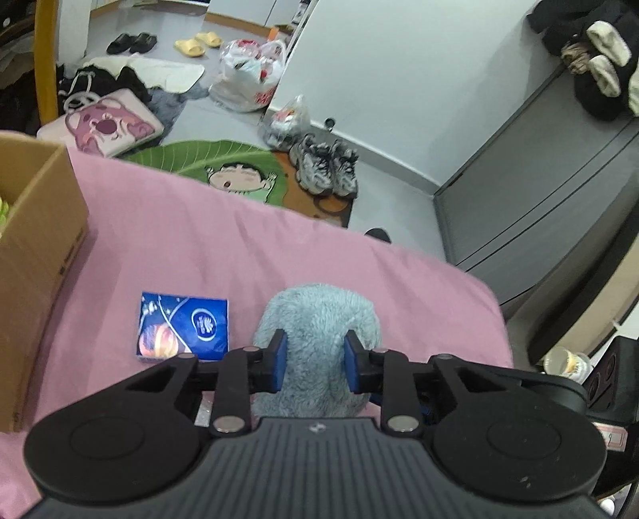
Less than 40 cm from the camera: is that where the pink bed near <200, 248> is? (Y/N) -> Y
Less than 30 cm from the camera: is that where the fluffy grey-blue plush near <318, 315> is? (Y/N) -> Y
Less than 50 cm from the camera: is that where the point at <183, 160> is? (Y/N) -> N
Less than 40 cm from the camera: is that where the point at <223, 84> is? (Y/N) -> N
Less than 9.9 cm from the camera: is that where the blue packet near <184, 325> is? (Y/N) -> N
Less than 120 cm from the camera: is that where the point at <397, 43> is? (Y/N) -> Y
